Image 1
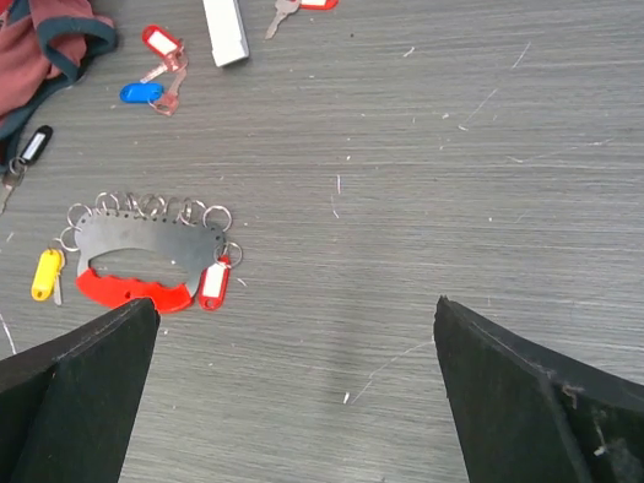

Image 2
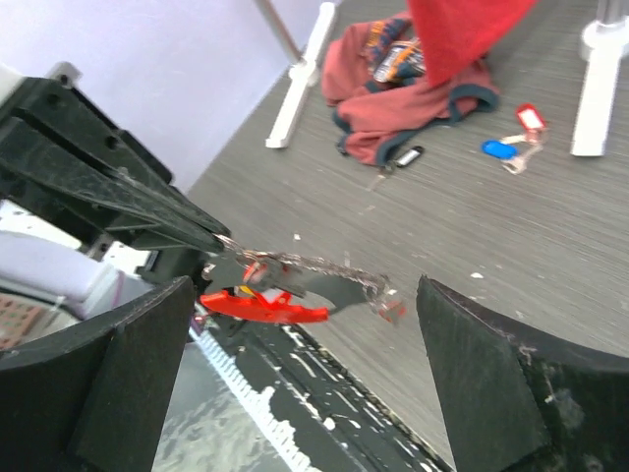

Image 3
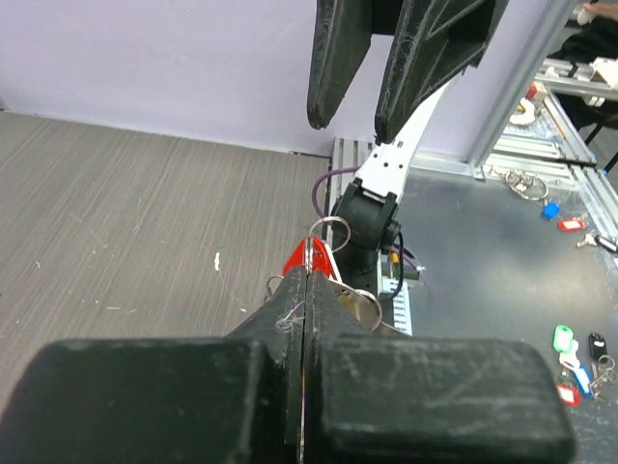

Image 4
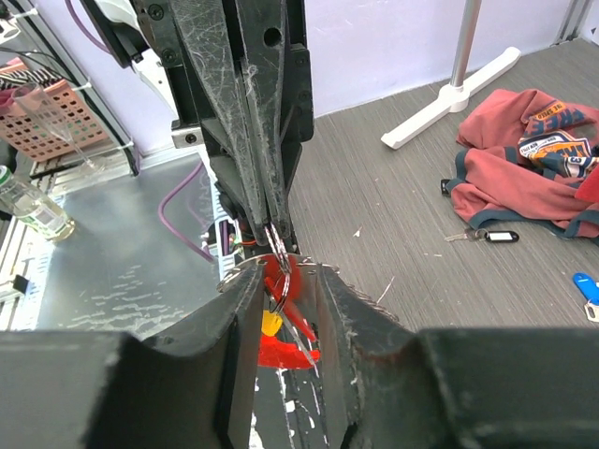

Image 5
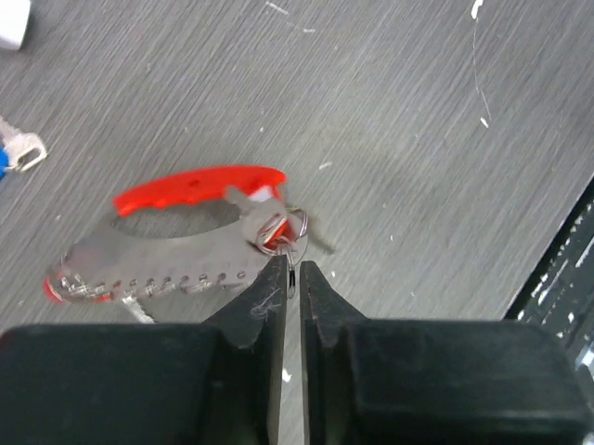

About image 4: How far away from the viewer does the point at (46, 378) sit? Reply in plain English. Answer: Close to 1.3 in.
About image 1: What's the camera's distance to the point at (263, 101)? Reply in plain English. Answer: Somewhere near 17.4 in.
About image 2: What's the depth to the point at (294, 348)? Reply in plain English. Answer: I'd estimate 21.3 in.
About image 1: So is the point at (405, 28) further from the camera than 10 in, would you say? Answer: Yes.
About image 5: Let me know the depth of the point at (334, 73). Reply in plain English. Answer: I'd say 10.0 in.
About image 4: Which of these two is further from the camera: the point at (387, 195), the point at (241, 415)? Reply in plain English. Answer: Looks like the point at (387, 195).
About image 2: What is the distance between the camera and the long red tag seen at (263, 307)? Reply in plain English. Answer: Somewhere near 10.5 in.
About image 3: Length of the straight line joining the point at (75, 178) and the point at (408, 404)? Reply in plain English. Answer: roughly 29.0 in
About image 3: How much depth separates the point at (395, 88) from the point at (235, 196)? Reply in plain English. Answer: Depth difference is 20.6 in.
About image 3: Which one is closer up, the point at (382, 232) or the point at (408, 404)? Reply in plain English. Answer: The point at (408, 404) is nearer the lens.
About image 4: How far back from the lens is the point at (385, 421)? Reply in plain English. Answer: 2.1 in from the camera.
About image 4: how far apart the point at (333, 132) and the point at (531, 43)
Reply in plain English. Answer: Around 20.1 in, point to point.
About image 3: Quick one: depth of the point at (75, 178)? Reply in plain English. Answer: Roughly 25.1 in.
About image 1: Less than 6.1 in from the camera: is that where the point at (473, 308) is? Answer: No.
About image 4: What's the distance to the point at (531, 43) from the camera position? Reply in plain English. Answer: About 32.4 in.
